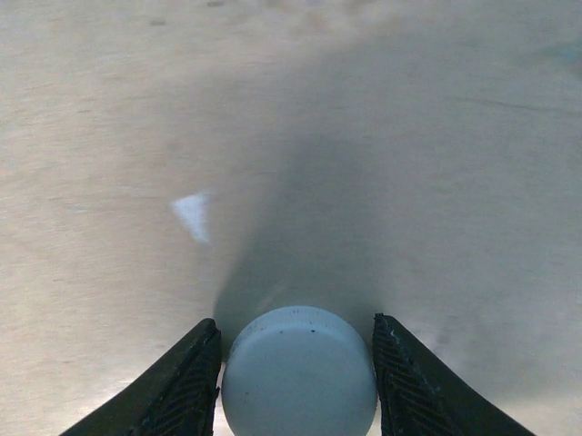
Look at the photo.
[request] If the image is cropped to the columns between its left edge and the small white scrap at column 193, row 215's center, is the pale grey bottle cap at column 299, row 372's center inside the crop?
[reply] no
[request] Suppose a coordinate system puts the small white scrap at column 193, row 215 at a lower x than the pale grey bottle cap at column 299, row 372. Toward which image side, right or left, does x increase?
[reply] right
